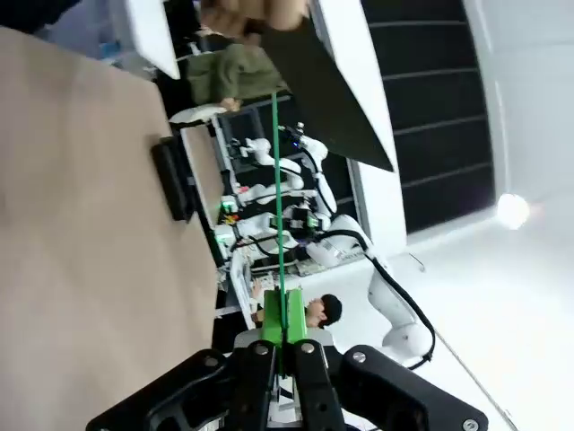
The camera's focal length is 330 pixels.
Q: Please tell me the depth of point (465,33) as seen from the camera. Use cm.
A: ~455.7 centimeters.
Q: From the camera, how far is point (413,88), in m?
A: ~4.700 meters.
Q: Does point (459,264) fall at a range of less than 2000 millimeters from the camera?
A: No.
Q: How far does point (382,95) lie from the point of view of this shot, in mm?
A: ~4493 millimeters.
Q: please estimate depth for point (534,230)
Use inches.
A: ~179.2 inches.
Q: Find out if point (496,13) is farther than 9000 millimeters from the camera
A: No.
